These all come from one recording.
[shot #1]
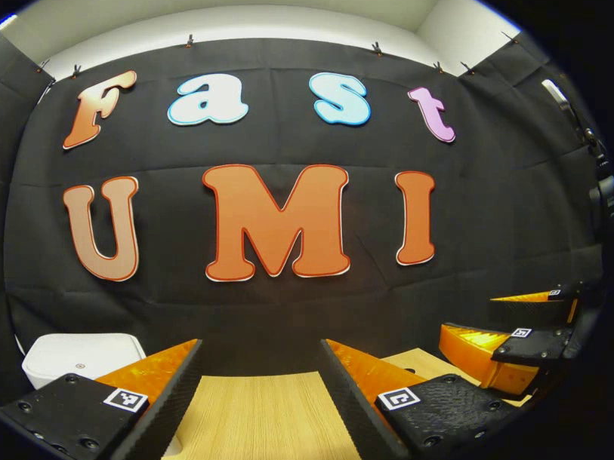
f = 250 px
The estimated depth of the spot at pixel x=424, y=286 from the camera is 0.688 meters.
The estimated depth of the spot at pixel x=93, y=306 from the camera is 0.460 meters.
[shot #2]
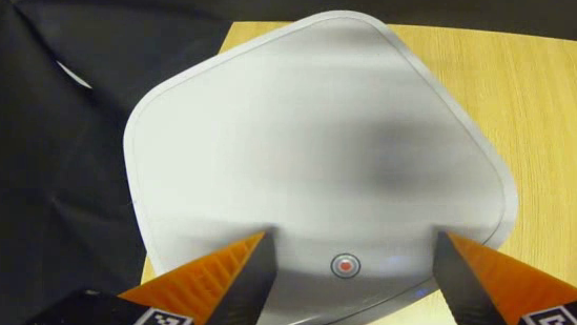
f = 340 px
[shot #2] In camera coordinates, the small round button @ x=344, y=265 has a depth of 0.169 meters.
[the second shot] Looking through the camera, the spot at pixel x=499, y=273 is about 0.105 meters away.
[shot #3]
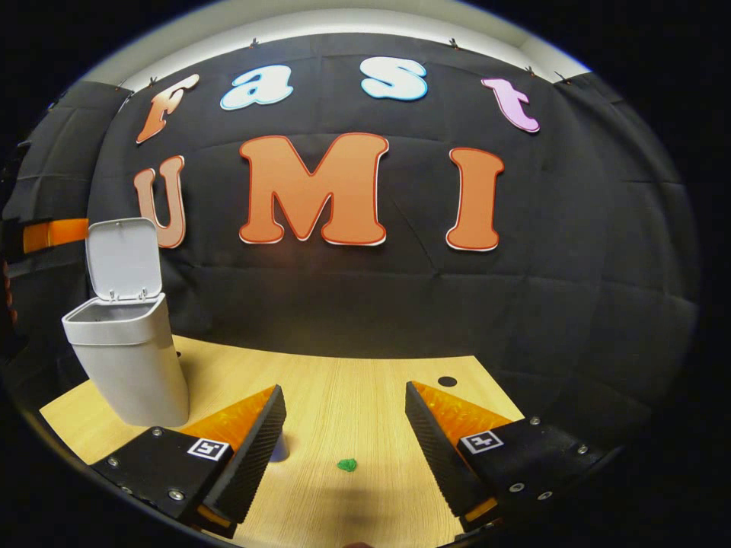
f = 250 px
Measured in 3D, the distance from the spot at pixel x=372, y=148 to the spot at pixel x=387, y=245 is 0.259 meters.
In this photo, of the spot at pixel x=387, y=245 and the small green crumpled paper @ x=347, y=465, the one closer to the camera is the small green crumpled paper @ x=347, y=465.
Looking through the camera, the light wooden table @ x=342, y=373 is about 0.587 meters away.
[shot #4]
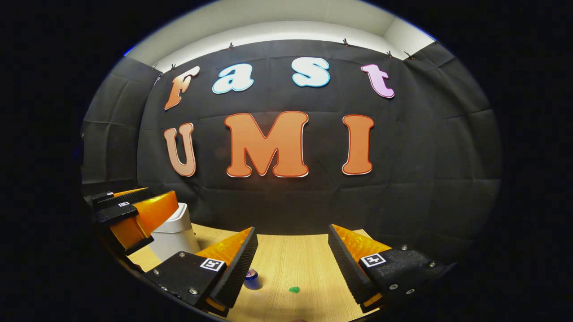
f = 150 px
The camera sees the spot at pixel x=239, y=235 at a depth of 0.116 meters.
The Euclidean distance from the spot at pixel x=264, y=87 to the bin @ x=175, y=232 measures 0.728 meters.
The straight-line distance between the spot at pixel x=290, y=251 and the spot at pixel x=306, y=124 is 0.623 meters.
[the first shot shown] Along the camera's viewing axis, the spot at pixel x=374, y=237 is 0.647 meters out.
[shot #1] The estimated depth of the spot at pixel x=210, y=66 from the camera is 0.554 meters.
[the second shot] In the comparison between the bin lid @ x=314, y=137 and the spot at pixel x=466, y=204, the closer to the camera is the spot at pixel x=466, y=204.
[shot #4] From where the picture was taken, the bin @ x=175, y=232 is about 0.281 meters away.
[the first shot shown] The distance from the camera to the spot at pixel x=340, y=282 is 0.627 meters.
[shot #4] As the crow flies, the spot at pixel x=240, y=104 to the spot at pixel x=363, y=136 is 0.570 meters.
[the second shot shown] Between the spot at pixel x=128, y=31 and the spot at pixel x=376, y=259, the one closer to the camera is the spot at pixel x=376, y=259.
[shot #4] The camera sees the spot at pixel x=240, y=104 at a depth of 0.573 meters.
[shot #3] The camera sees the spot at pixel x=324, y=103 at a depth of 0.462 meters.
